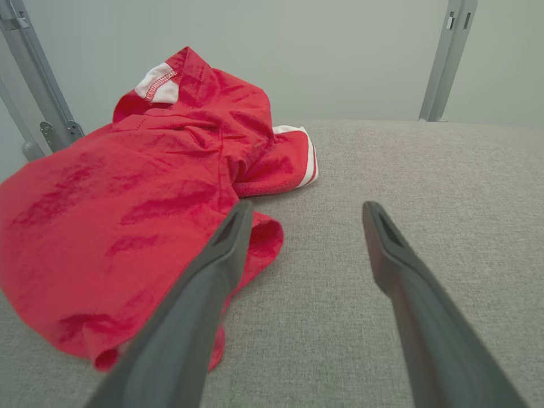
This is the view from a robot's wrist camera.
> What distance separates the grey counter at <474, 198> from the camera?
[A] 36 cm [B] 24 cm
B
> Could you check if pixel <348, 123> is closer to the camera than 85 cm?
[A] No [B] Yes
B
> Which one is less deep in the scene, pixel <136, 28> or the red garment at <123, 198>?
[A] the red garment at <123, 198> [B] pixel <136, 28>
A
